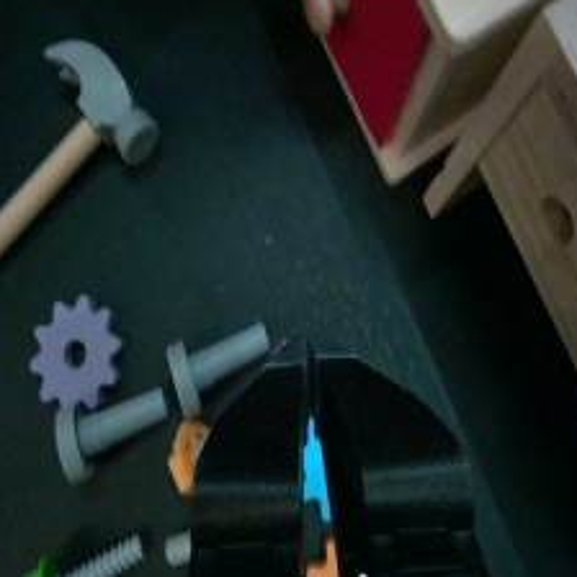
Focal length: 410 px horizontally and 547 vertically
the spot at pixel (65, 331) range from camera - 9.2 in.
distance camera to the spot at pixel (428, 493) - 2.8 in.
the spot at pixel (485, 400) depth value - 9.3 in.
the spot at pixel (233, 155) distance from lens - 10.3 in.
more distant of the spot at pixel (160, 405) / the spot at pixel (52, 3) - The spot at pixel (52, 3).
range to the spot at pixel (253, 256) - 9.8 in.
